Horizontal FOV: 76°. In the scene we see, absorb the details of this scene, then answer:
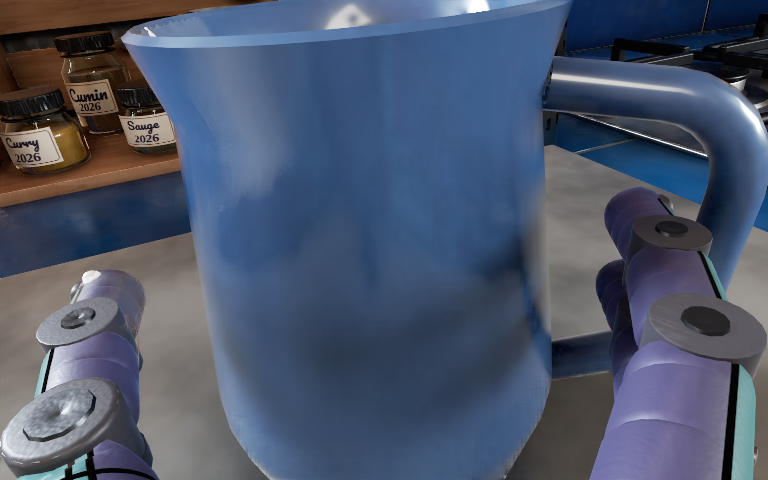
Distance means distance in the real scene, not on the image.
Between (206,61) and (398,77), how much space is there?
0.025 m

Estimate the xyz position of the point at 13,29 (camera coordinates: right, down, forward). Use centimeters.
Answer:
(-39.3, -22.3, 51.9)

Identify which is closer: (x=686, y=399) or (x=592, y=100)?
(x=686, y=399)

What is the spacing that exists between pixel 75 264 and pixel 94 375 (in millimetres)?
219

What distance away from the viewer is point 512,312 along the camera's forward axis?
0.091m

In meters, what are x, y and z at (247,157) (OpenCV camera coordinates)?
(-0.020, -0.012, 0.073)

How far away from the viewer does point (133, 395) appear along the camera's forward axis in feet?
0.229

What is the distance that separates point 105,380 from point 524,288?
0.069 metres

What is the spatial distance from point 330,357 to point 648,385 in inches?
1.97

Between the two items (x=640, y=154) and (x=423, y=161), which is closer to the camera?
(x=423, y=161)

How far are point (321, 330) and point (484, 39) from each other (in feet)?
0.166

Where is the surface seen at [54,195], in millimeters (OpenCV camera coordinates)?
(-262, -35, 390)

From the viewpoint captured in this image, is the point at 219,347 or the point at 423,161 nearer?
the point at 423,161

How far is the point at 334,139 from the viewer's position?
0.068 m

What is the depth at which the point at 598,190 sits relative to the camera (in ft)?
0.909

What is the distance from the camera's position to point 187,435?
152 millimetres

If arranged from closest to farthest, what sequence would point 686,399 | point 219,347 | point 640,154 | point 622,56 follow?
1. point 686,399
2. point 219,347
3. point 640,154
4. point 622,56

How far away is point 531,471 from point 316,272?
94 millimetres

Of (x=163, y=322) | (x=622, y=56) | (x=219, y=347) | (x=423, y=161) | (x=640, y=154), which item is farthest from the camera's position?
(x=622, y=56)

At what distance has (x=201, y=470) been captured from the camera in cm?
14.1

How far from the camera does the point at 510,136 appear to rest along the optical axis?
7.8 cm

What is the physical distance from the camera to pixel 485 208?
79 mm

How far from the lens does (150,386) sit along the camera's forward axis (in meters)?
0.171
